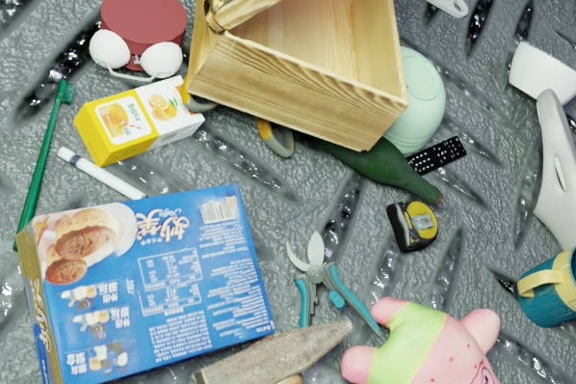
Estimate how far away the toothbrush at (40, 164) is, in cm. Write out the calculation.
Edges: (65, 79), (21, 231)
Real size across the line of sight ≈ 15.6 cm
Size in pixels = √((65 - 21)² + (231 - 79)²) = 158 px
Focal length ≈ 880 px
Depth = focal length × real size / size in pixels = 880 × 15.6 / 158 = 86.9 cm
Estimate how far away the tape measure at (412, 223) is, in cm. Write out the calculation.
Edges: (400, 201), (416, 251)
Real size across the line of sight ≈ 6.4 cm
Size in pixels = √((416 - 400)² + (251 - 201)²) = 52 px
Depth = focal length × real size / size in pixels = 880 × 6.4 / 52 = 108.3 cm
